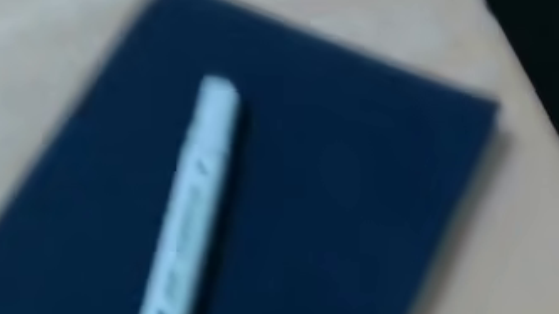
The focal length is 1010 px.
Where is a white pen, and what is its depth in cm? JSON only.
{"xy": [197, 193], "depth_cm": 36.2}
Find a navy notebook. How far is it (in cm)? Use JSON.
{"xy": [356, 153], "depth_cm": 38.8}
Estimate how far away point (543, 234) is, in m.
0.384
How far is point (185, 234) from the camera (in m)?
0.356
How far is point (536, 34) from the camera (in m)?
0.420
